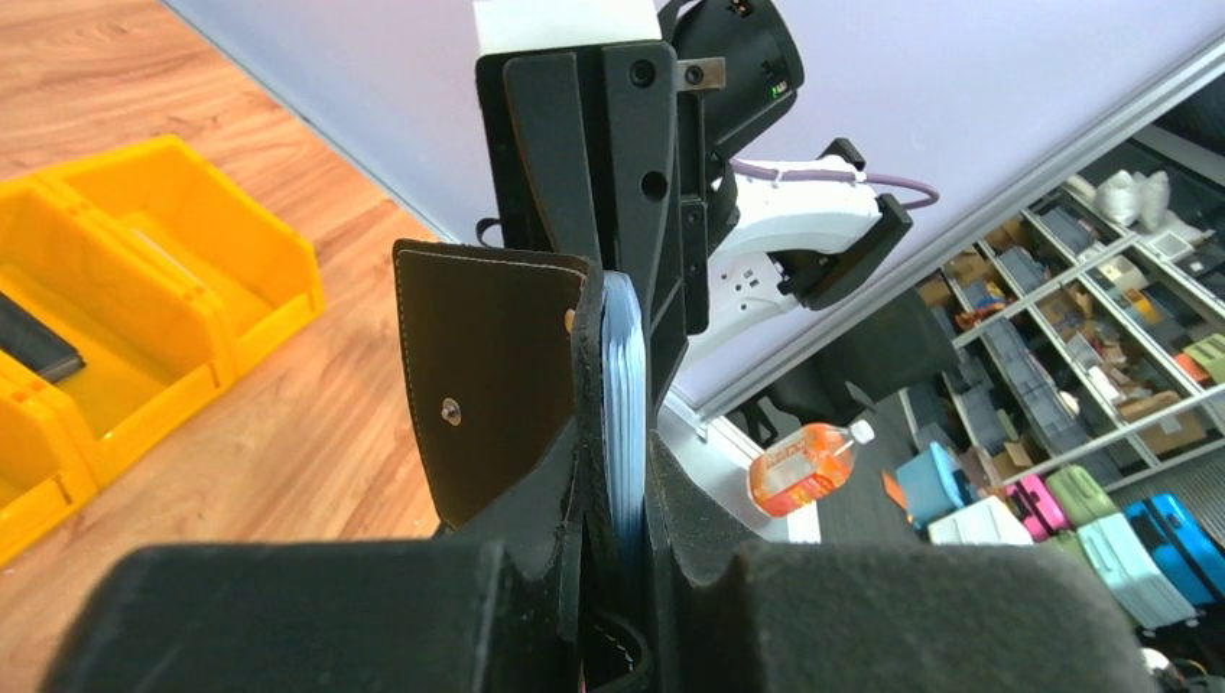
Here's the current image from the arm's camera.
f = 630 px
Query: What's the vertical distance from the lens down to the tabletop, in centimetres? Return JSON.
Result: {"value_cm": 48.3}
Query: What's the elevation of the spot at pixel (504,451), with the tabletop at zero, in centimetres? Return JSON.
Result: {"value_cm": 35.6}
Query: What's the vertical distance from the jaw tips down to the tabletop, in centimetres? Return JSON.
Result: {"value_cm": 39.7}
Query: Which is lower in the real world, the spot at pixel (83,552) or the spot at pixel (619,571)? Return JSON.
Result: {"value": "spot at pixel (83,552)"}
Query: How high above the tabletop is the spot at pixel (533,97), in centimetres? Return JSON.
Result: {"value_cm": 41.7}
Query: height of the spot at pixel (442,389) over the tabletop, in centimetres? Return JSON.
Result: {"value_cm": 35.0}
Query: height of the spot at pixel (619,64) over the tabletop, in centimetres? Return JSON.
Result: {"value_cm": 43.9}
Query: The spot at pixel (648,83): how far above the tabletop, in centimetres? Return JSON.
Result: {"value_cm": 44.1}
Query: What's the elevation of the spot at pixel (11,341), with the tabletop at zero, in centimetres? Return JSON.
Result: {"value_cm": 2.4}
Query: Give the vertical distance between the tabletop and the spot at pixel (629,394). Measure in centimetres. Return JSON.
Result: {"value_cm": 42.7}
